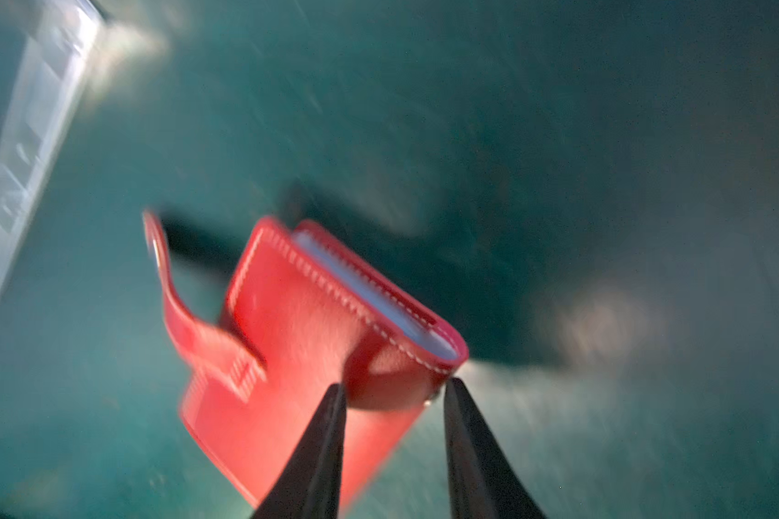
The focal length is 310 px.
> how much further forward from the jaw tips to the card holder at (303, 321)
1.0 cm
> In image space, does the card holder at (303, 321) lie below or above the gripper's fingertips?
above
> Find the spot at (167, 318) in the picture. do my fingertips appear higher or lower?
lower
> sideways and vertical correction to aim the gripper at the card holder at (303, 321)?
left 2.9 cm and up 2.3 cm
